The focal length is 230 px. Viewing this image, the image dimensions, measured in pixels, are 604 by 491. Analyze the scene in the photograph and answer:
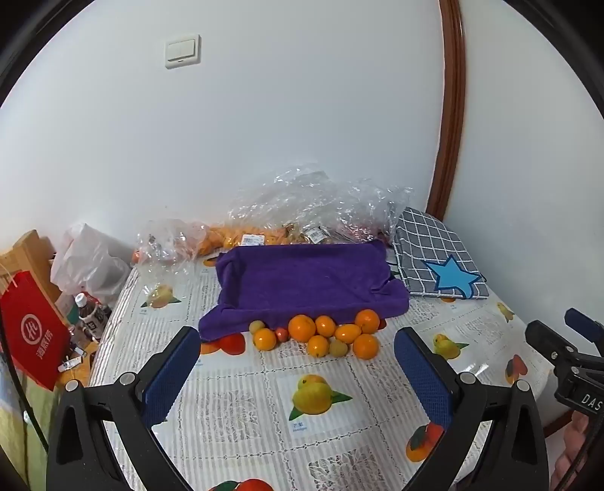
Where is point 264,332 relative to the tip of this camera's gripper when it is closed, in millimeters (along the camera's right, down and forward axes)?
(-50, 70, 202)

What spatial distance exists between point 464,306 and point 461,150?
531mm

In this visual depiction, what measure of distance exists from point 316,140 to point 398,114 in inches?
11.02

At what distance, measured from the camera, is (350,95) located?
504 mm

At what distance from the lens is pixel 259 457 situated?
19.3 cm

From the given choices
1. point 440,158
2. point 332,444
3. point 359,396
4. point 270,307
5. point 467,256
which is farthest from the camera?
point 440,158

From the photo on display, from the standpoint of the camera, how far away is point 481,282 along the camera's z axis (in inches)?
17.21

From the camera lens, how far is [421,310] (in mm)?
407

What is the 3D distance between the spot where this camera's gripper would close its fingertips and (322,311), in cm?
24.0

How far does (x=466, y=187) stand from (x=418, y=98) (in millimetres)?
328

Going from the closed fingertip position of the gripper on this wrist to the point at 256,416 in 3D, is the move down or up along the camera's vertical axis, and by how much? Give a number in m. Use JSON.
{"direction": "down", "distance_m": 0.156}

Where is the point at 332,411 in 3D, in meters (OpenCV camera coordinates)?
(0.043, 0.190, 0.250)

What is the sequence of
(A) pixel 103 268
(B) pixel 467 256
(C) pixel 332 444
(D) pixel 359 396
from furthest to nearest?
(B) pixel 467 256
(A) pixel 103 268
(D) pixel 359 396
(C) pixel 332 444

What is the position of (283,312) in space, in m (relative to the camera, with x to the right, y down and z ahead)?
(-0.023, 0.078, 0.357)

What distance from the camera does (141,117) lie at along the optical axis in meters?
0.409

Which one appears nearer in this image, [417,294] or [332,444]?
[332,444]

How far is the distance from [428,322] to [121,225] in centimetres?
83.0

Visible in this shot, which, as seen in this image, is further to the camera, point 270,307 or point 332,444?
point 270,307

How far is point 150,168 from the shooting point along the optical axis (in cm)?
49.3

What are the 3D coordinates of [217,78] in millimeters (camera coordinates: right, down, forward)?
(-199, -450, 411)

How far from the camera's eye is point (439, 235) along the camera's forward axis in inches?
22.57

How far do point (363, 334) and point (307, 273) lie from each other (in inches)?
7.94

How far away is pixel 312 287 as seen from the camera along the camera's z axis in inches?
17.97

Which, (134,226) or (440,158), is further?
(440,158)

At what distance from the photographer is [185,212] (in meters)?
0.588

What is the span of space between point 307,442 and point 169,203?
2.071 feet

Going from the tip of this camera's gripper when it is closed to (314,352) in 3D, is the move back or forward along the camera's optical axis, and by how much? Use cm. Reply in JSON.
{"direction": "forward", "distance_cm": 18.4}
